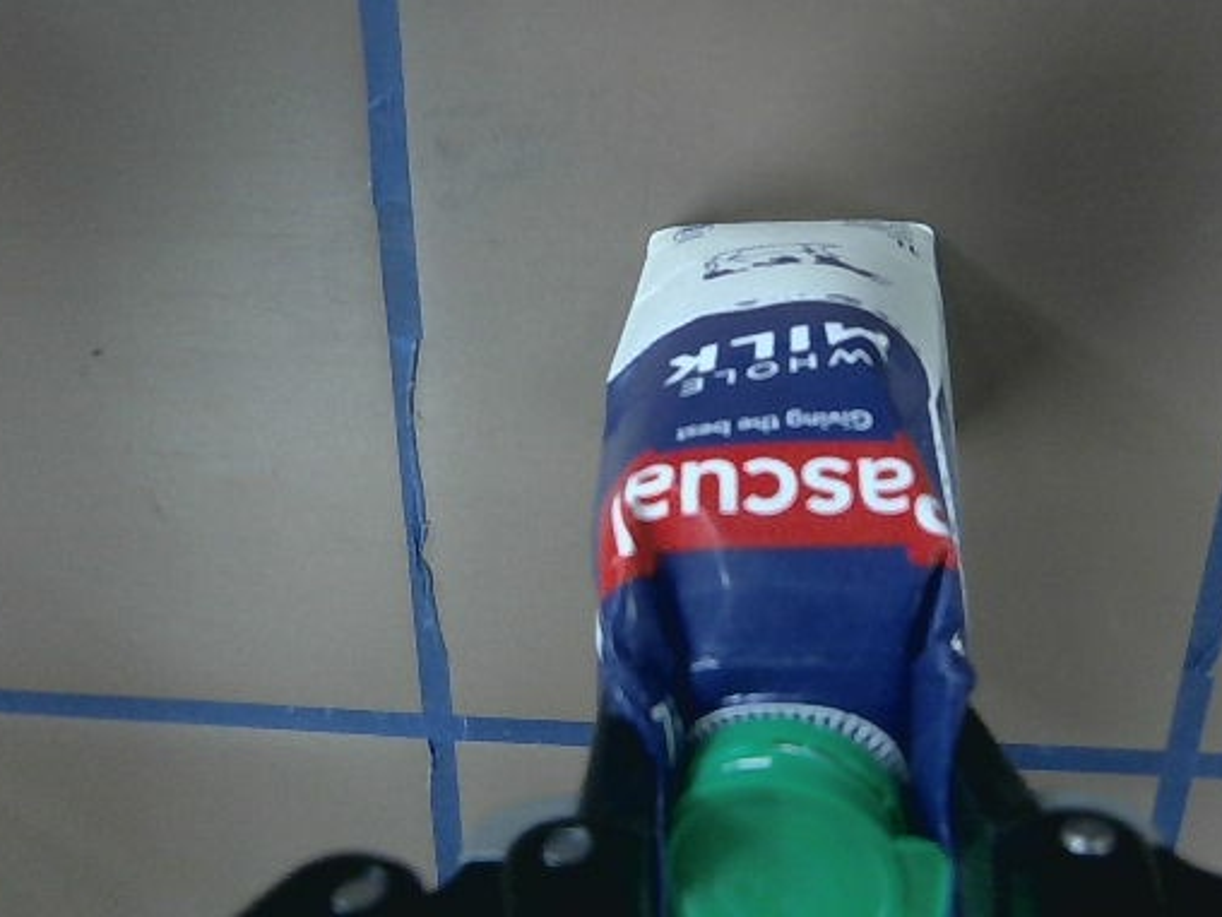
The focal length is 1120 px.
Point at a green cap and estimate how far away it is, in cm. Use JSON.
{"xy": [787, 814], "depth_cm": 12.9}
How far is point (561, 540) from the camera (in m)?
0.338
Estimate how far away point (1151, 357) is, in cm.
30.4
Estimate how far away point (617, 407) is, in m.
0.182
